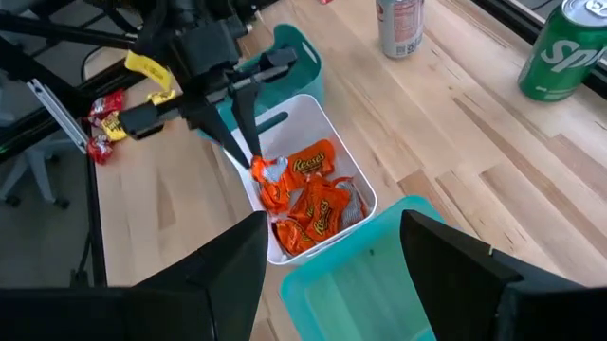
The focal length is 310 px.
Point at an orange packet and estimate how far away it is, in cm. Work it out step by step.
Position in the image: (296, 242)
Edge pixels: (281, 245), (302, 228)
Size in pixels = √((302 − 281)² + (245 − 228)²) = 27 px
Physical size ≈ 3.4 cm
Distance from the camera = focal length × physical size ÷ size in pixels = 310 × 3.4 ÷ 27 = 39.0 cm
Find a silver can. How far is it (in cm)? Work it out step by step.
Position in the image: (395, 13)
Edge pixels: (379, 28), (422, 28)
Size in pixels = 422 − 379 = 43 px
Physical size ≈ 6.1 cm
Distance from the camera = focal length × physical size ÷ size in pixels = 310 × 6.1 ÷ 43 = 44.0 cm
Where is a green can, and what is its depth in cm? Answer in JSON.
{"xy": [570, 46], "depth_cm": 31.6}
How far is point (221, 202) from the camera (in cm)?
47.0
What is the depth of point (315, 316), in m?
0.366
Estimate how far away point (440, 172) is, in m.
0.401
